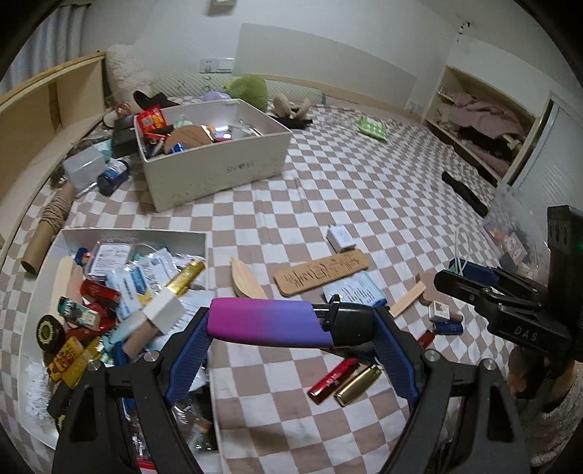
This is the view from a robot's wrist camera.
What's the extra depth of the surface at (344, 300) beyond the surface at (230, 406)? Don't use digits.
twelve centimetres

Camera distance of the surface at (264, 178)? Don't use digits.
forty-nine centimetres

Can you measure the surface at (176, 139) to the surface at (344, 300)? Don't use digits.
forty-three centimetres

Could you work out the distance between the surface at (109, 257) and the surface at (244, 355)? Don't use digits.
twenty-three centimetres

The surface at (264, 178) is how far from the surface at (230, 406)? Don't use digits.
forty-five centimetres

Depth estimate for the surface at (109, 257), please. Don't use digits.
twenty-four centimetres

